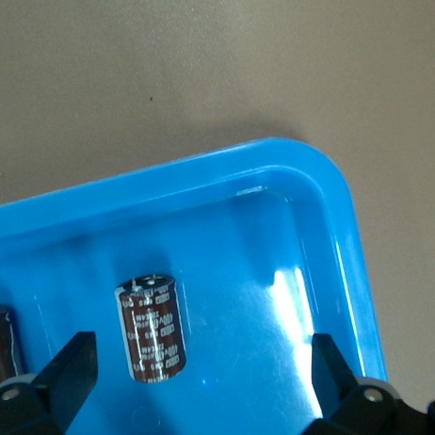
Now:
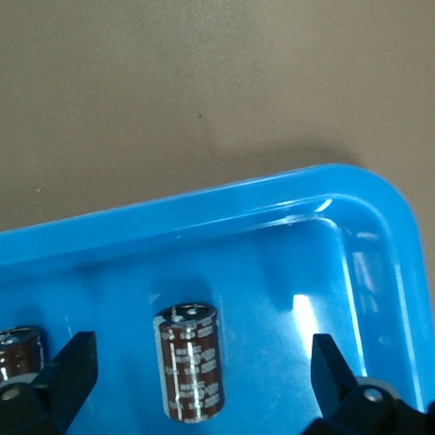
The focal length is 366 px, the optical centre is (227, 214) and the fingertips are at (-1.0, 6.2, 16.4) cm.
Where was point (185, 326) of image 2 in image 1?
[142, 294]
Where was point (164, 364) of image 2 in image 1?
[126, 331]
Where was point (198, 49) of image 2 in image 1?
[145, 33]
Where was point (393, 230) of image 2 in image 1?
[330, 200]
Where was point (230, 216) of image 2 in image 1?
[187, 188]
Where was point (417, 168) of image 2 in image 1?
[355, 142]
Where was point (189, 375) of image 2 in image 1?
[149, 338]
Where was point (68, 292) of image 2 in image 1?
[35, 271]
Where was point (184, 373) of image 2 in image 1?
[144, 337]
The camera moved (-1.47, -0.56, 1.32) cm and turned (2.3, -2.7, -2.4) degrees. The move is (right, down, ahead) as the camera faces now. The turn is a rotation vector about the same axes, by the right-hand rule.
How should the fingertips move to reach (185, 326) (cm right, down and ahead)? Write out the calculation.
Match in image 1: (142, 294)
Lens distortion: small
Corrected for the turn = (142, 294) rotated by (-2.3, 2.7, 2.4) degrees = (156, 305)
Disparity in x = 156 − 185 = -29 px
Pixels from centre = 156 − 227 = -71 px
Depth = (focal length × move right − pixels from centre × move ahead) ÷ disparity = (366 × (-1.47) − (-71) × 1.32) ÷ (-29) = (-538.02 − (-93.72)) ÷ (-29) = -444.3 ÷ (-29) = 15.3 cm
Right of the camera = (x − centre x) × depth ÷ focal length = (185 − 227) × 15.3 ÷ 366 = -1.8 cm
Down from the camera = (y − centre y) × depth ÷ focal length = (326 − 214) × 15.3 ÷ 366 = 4.7 cm
From the fingertips = (right, down, depth) − fingertips = (-1.8, 4.7, 15.3) − (-1.0, 6.2, 16.4) = (-0.8, -1.5, -1.1) cm
If I closed now, would that point be between the fingertips? maybe
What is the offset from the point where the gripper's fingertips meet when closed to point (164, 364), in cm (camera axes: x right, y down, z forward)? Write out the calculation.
Match in image 1: (126, 331)
Lens distortion: small
Corrected for the turn = (126, 331) rotated by (-2.3, 2.7, 2.4) degrees = (138, 342)
Disparity in x = 138 − 164 = -26 px
Pixels from centre = 138 − 227 = -89 px
Depth = (focal length × move right − pixels from centre × move ahead) ÷ disparity = (366 × (-1.47) − (-89) × 1.32) ÷ (-26) = (-538.02 − (-117.48)) ÷ (-26) = -420.54 ÷ (-26) = 16.2 cm
Right of the camera = (x − centre x) × depth ÷ focal length = (164 − 227) × 16.2 ÷ 366 = -2.8 cm
Down from the camera = (y − centre y) × depth ÷ focal length = (364 − 214) × 16.2 ÷ 366 = 6.6 cm
From the fingertips = (right, down, depth) − fingertips = (-2.8, 6.6, 16.2) − (-1.0, 6.2, 16.4) = (-1.8, 0.4, -0.2) cm
If I closed now, would that point be between the fingertips? yes
